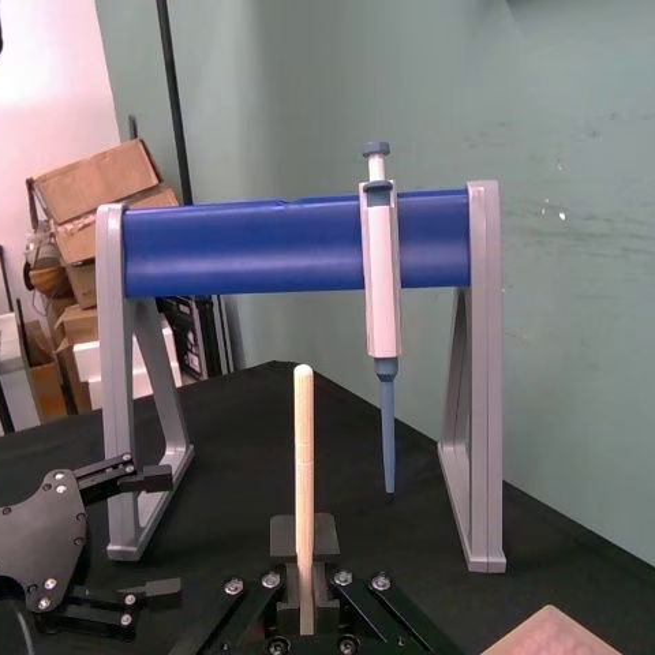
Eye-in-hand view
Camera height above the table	31.0 centimeters
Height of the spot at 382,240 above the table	24.4 centimeters
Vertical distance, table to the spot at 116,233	25.5 centimeters
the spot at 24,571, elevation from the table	11.1 centimeters
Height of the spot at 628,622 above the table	0.0 centimeters
